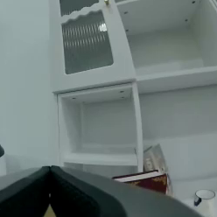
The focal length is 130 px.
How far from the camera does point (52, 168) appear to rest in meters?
0.097

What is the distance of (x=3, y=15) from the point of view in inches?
37.54

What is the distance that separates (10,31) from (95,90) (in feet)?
3.872

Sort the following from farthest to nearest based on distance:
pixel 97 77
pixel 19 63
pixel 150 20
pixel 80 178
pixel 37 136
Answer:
pixel 19 63 > pixel 37 136 > pixel 150 20 > pixel 97 77 > pixel 80 178

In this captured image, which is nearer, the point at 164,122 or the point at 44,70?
the point at 164,122

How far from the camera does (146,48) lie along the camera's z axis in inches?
27.93

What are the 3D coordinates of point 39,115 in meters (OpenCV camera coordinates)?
(-0.437, 0.054, 0.781)

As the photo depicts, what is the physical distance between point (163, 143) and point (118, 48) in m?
0.480

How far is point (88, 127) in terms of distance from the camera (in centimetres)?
71.6

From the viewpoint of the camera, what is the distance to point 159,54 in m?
0.701

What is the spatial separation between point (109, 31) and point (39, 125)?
0.680 meters

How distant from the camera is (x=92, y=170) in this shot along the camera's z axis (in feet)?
2.290

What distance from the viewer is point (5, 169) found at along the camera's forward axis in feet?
1.971

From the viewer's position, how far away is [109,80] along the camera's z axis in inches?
17.72

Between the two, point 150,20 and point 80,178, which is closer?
point 80,178

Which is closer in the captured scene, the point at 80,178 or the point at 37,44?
the point at 80,178

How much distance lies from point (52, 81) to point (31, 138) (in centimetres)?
53.1

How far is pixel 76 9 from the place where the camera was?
0.495m

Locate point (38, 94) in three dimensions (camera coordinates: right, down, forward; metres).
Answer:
(-0.461, -0.091, 0.793)

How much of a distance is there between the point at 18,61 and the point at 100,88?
834 millimetres

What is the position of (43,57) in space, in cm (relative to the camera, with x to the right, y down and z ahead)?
(-43.3, -36.7, 80.6)

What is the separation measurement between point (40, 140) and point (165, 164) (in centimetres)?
71.9

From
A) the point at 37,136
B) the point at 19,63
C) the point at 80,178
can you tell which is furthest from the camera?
the point at 19,63
